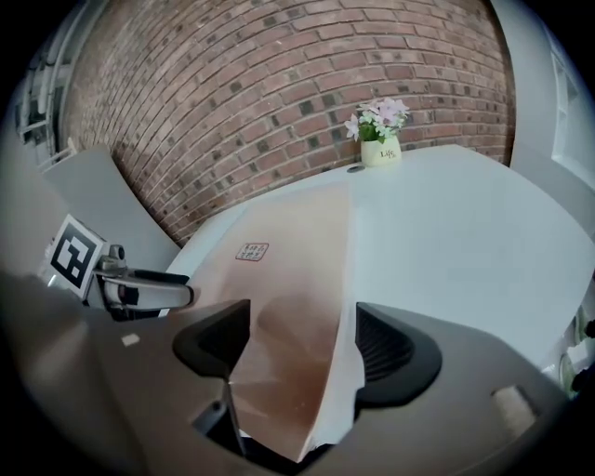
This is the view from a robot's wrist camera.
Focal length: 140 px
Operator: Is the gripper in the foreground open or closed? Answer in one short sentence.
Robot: The gripper is open.
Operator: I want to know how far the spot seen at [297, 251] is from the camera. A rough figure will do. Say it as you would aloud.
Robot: one hundred twenty-four millimetres
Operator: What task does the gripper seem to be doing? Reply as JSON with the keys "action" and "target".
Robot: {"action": "reaching toward", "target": "pinkish-brown item on the table"}
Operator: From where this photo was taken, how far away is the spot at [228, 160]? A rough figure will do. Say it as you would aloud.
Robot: four hundred seventy-five millimetres
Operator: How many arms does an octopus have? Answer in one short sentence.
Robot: An octopus has eight arms.
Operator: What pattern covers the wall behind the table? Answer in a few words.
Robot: Reddish bricks with pale mortar
